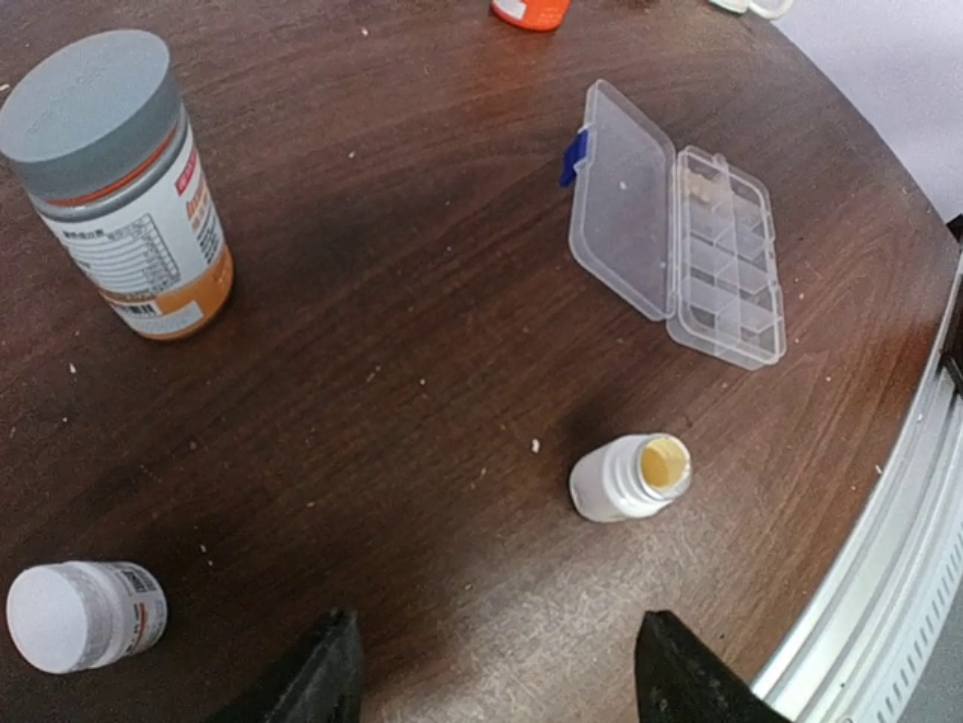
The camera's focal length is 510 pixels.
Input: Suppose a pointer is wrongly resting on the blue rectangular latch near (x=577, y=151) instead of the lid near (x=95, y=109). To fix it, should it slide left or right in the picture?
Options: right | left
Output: left
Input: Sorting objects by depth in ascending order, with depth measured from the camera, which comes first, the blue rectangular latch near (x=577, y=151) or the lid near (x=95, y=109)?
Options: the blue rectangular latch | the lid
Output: the lid
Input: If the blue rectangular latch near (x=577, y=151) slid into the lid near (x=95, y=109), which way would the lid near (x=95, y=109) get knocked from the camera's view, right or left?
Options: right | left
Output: left
